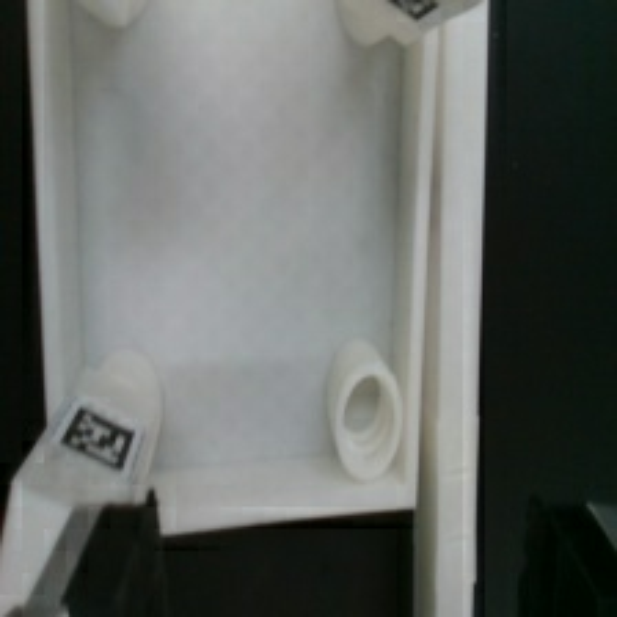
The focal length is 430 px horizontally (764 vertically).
What is the distance between the camera and the spot at x=39, y=218?
0.184 metres.
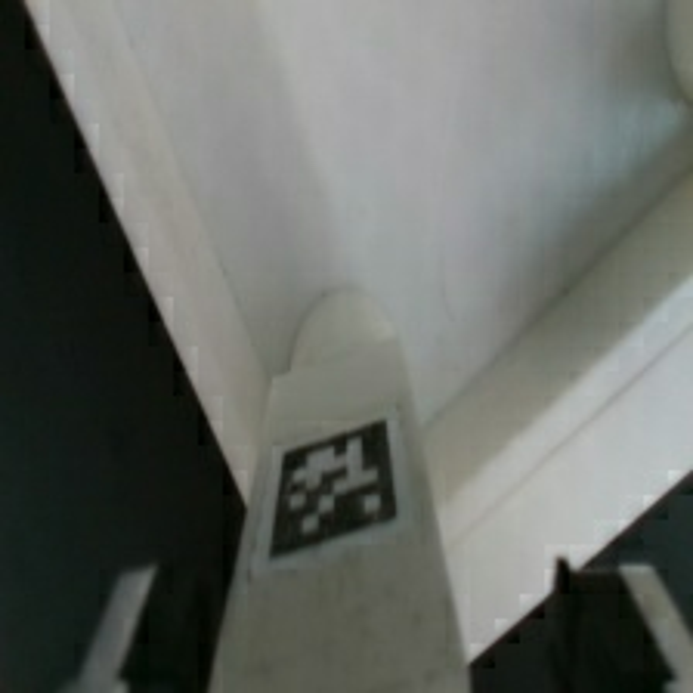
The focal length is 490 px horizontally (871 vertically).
What is the distance between the camera and the spot at x=573, y=397?
0.118 metres.
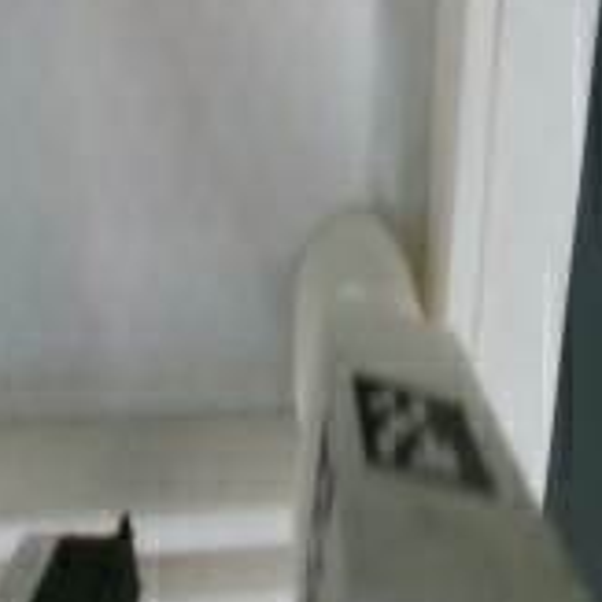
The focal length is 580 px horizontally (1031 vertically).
What is the distance between the camera and the spot at x=131, y=208?
0.165 metres.
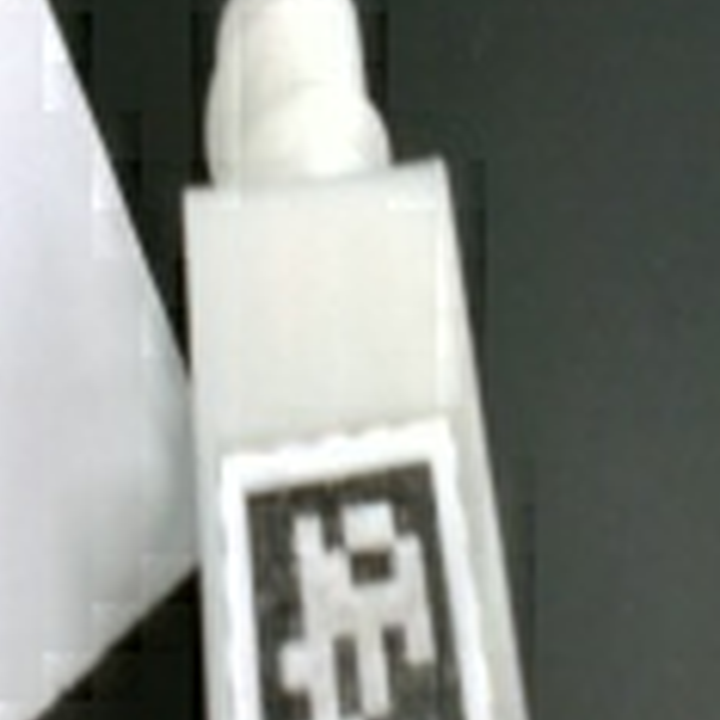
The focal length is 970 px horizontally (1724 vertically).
What is the distance between the camera and the spot at x=316, y=46?
0.126 metres.
